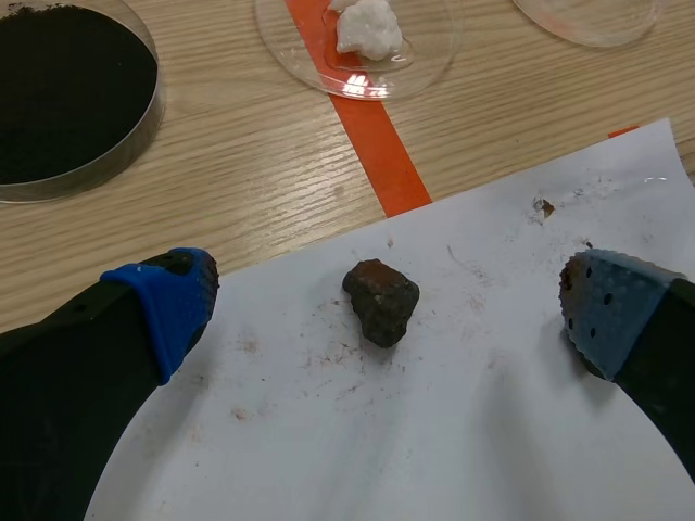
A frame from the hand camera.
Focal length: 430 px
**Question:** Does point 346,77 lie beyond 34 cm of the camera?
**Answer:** No.

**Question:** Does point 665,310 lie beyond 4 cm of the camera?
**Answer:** Yes.

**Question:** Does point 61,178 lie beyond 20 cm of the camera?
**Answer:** No.

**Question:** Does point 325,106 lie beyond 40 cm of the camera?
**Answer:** No.

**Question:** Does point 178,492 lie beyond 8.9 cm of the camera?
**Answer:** Yes.

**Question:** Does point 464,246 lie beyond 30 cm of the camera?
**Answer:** No.

